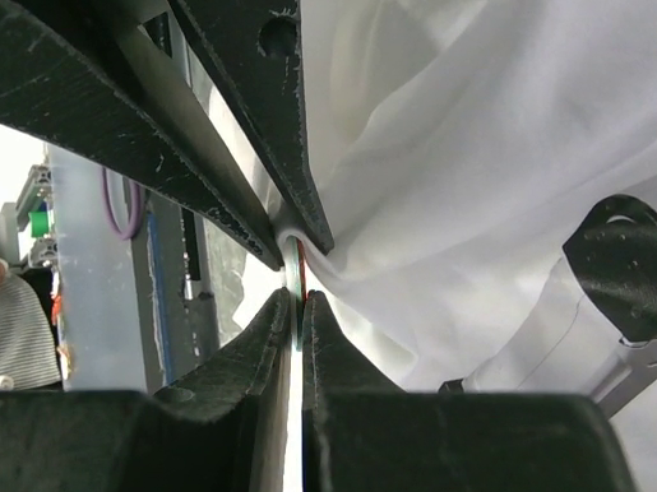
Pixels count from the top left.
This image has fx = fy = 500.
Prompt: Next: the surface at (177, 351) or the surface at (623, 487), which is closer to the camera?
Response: the surface at (623, 487)

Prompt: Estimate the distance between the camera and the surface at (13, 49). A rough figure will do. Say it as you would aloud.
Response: six centimetres

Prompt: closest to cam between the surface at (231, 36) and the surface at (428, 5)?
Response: the surface at (231, 36)

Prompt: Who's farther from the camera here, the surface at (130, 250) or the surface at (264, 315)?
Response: the surface at (130, 250)

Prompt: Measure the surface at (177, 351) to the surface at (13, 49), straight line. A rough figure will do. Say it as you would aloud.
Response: thirty-seven centimetres

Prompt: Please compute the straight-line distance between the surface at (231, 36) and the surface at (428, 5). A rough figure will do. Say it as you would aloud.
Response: thirteen centimetres

